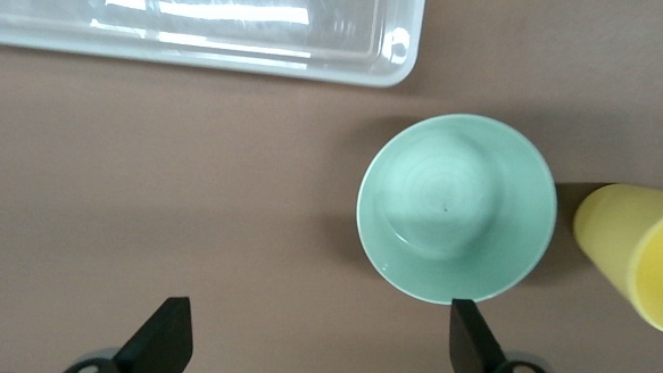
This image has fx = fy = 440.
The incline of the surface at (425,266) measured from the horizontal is 72°.
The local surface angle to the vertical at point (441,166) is 89°.
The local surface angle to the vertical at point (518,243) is 19°.
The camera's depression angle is 75°.
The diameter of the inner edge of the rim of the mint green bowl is 11.1 cm.
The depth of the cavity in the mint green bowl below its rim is 4.2 cm.
